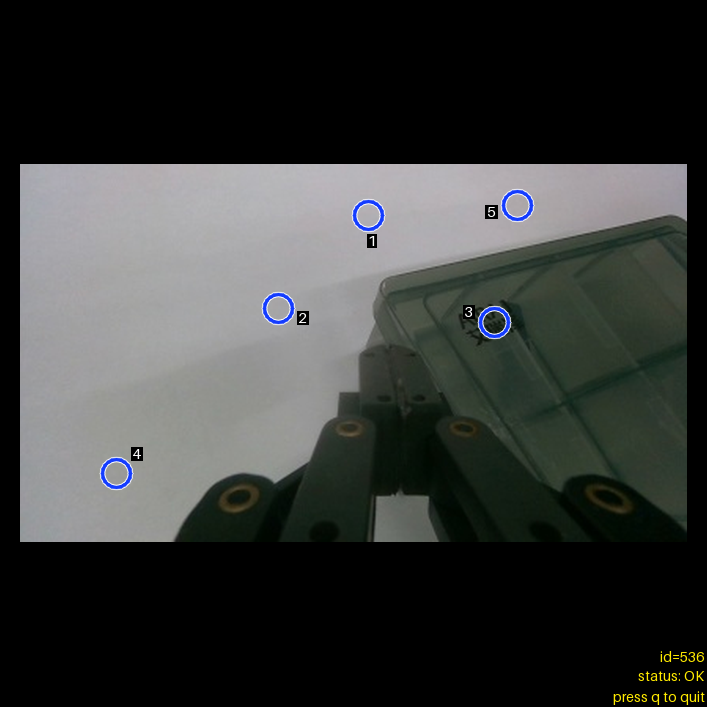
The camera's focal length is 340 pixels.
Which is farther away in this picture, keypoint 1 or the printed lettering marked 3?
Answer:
Keypoint 1
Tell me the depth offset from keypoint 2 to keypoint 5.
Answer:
7.4 centimeters
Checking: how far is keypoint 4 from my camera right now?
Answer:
12.6 centimeters
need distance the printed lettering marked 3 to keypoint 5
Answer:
15.3 centimeters
